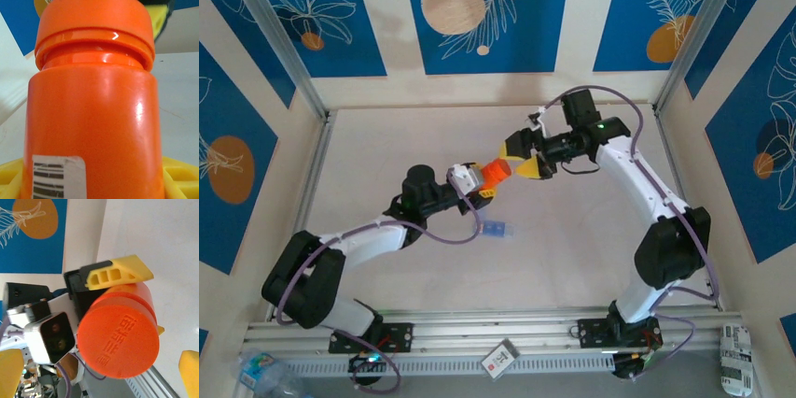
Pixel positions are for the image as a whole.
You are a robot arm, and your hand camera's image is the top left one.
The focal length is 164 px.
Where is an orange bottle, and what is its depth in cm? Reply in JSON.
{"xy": [93, 137], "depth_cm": 5.0}
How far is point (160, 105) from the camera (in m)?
0.39
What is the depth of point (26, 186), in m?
0.06
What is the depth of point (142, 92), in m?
0.06
